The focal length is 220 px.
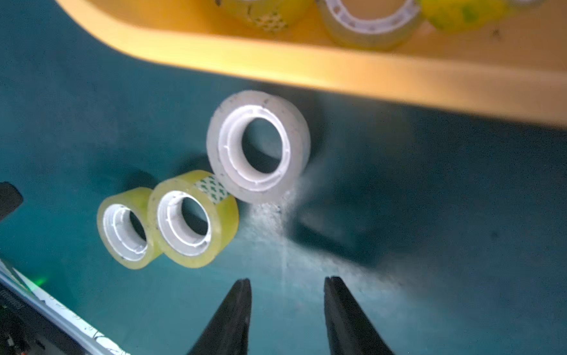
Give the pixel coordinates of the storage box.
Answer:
(341,65)

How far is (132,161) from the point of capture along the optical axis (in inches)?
5.50

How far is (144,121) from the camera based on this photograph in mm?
131

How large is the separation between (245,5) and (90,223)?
0.182 m

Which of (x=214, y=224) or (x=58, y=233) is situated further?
(x=58, y=233)

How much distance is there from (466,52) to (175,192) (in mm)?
138

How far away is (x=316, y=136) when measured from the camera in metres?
0.104

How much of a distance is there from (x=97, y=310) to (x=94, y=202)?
95 millimetres

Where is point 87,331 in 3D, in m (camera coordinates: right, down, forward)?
(-0.178, 0.130, 0.195)

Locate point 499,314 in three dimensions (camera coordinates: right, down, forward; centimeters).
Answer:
(9.6, 5.7, 9.8)

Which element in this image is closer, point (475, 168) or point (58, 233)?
point (475, 168)

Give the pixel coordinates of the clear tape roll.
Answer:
(258, 147)

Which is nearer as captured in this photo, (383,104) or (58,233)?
(383,104)

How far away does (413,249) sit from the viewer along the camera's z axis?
0.337 feet

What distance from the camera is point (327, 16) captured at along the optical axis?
3.31 inches

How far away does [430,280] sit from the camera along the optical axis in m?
0.103

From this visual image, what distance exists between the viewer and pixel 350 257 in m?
0.112

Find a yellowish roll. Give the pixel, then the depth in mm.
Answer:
[192,218], 136 mm

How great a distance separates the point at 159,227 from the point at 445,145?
144mm

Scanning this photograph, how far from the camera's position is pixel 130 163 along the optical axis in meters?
0.141
